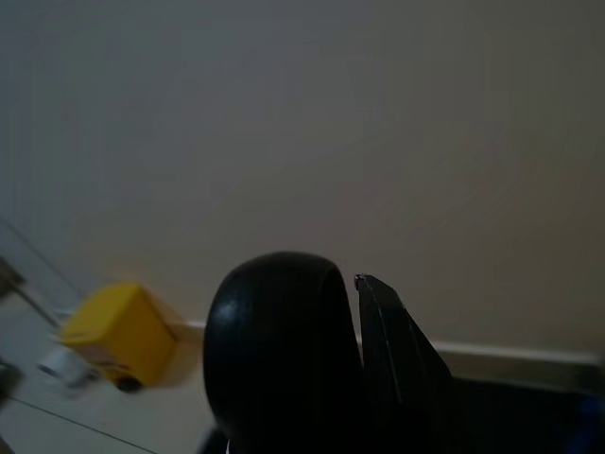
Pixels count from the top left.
Question: Does the spot at pixel <138, 440> lie farther from the camera than the spot at pixel <216, 409>?
Answer: yes

Question: Find which of the spot at pixel <281, 300> and the spot at pixel <159, 433> lies farther from the camera.
Answer: the spot at pixel <159, 433>

Question: distance from camera to the spot at pixel <133, 213>? Roughly is fine.
Answer: 795 millimeters

Question: Give the 3D distance separating the spot at pixel <185, 428> and the spot at pixel <85, 329>. Roughly is fine.
Answer: 341 millimeters

Question: How far from the camera would you say the spot at pixel <85, 329> is? Roughly is fine.
Answer: 922 millimeters

Question: Roughly how far is the spot at pixel <281, 300> from the spot at pixel <159, 433> in the actual scene? Roughly is fine.
Answer: 965 millimeters

Question: Depth of the spot at pixel <185, 428> from the viewer? Roughly is fine.
Answer: 846 millimeters

